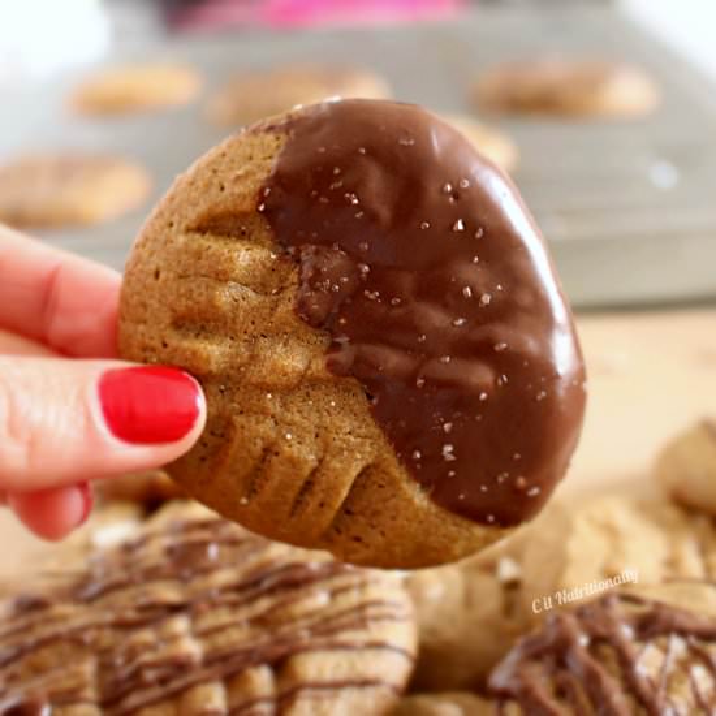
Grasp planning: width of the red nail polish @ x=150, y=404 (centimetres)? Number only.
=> 1.0
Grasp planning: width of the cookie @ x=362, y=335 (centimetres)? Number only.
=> 5.7
